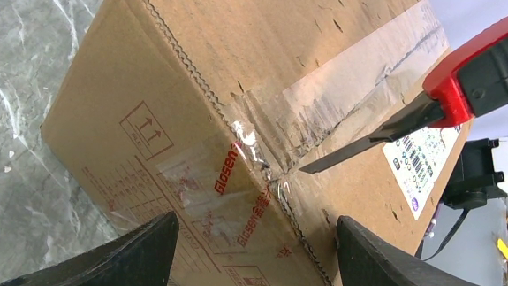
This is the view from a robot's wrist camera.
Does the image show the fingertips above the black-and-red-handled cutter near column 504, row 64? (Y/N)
N.
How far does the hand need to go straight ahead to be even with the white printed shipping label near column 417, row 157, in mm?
Around 69 mm forward.
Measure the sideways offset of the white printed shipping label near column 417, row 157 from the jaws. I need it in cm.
My estimate is 9.9 cm to the right.
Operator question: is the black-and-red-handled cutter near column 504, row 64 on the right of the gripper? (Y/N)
Y
